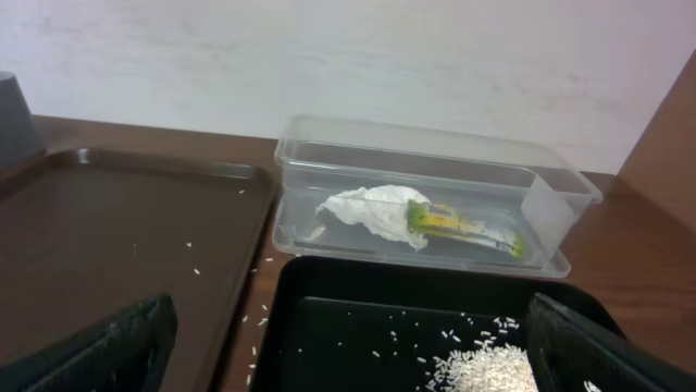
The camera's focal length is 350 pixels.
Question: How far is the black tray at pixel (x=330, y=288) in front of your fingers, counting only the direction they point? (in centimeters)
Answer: 17.5 centimeters forward.

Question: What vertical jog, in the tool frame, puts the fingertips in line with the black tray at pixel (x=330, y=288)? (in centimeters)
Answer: It's 13.1 centimeters down.

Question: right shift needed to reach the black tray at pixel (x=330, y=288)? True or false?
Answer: false

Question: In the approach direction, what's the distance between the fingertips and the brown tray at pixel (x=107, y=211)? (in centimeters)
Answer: 26.7 centimeters in the pointing direction.

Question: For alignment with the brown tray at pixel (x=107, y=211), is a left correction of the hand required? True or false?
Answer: true

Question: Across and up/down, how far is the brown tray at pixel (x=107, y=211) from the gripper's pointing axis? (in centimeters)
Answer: It's 26.2 centimeters left and 10.5 centimeters down.

